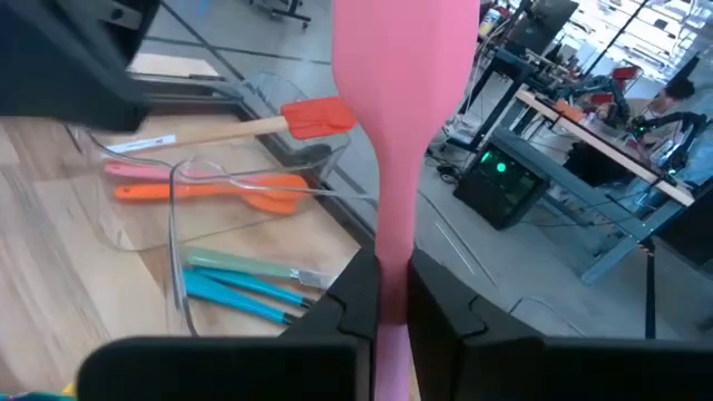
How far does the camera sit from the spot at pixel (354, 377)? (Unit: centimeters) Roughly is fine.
4
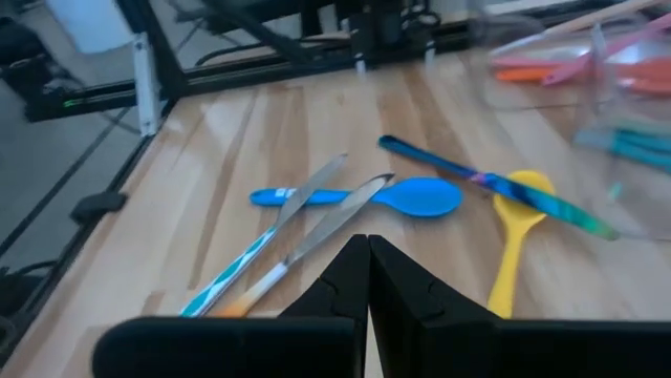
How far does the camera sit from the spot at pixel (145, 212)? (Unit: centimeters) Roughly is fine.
37
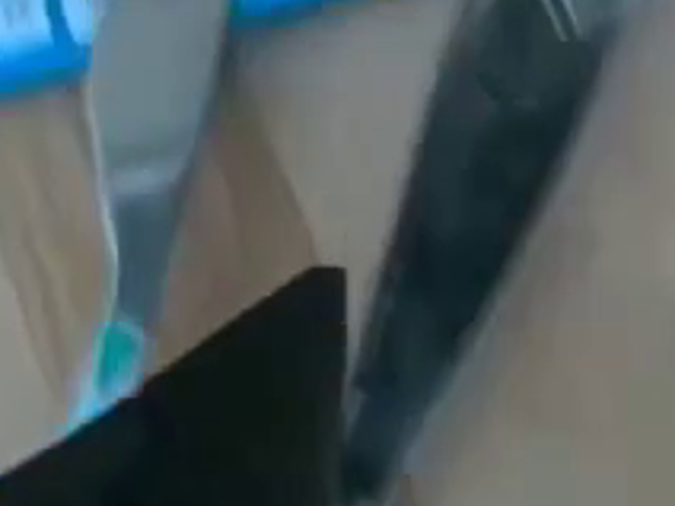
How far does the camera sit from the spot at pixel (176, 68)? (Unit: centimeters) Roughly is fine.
14
